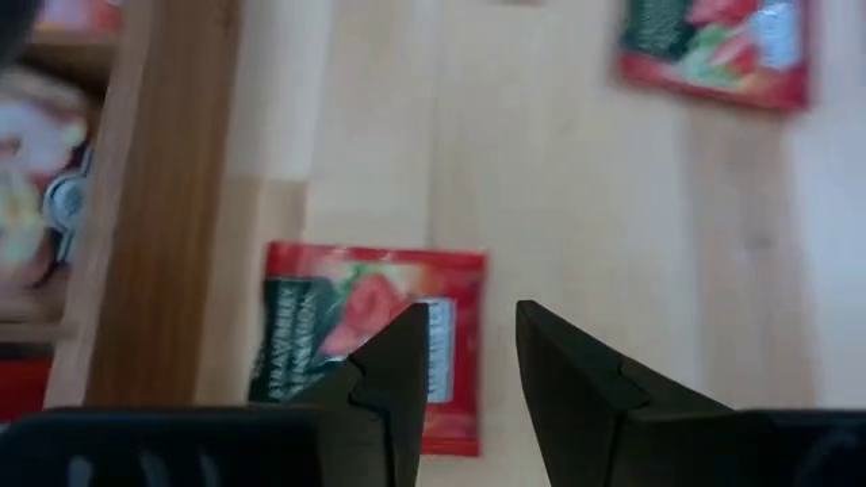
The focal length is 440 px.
Distance, please: fingertips to the red-orange strawberry tea sachet at (338, 288). In mm, please. A rough figure will do. -> I'd put it at 53 millimetres.
how far is the red strawberry tea sachet at (720, 49) off the gripper centerline, left or right? In mm, please. A rough figure will do. -> Should be 96 millimetres to the right.
Quick one: depth of the red strawberry tea sachet at (720, 49)? In mm, please. A rough figure will do. -> That's 162 millimetres.
Determine the vertical component, in the gripper camera image, of the red strawberry tea sachet at (720, 49)'s offset from the gripper's pointing line. In mm, please. A rough figure will do. -> It's 70 millimetres up.
